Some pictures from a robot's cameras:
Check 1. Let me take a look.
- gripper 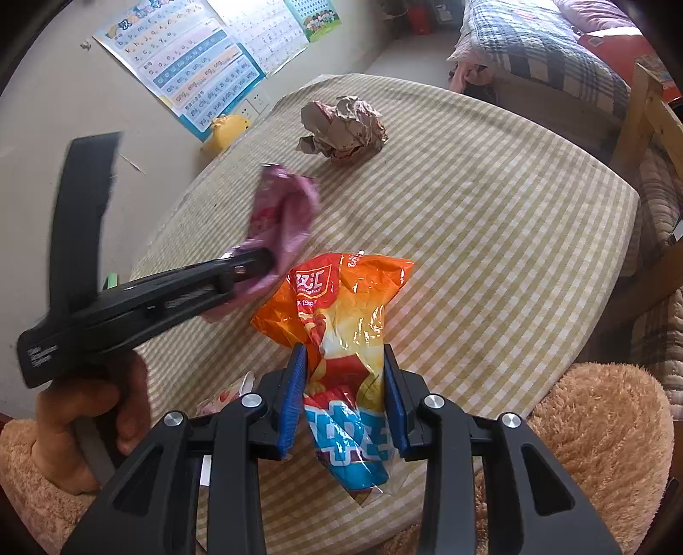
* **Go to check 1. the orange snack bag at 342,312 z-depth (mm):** 127
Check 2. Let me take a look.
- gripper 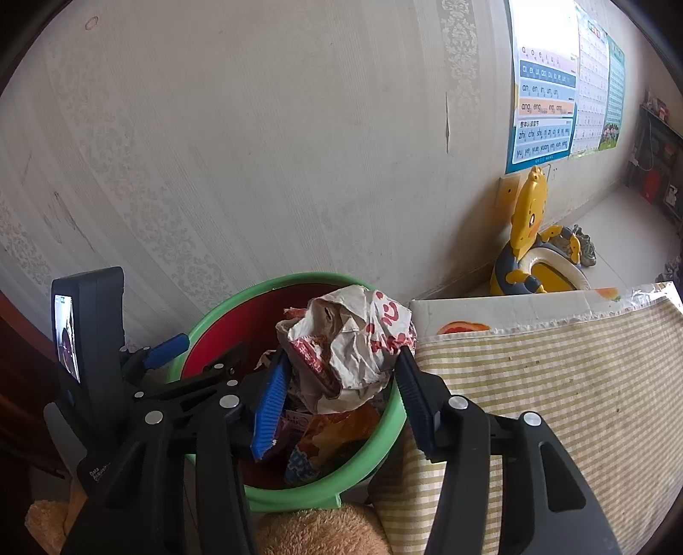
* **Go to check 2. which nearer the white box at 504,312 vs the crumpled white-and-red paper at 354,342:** crumpled white-and-red paper
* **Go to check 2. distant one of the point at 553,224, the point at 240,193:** point at 553,224
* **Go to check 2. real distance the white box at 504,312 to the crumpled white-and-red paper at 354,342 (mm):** 210
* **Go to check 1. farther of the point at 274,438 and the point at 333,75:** point at 333,75
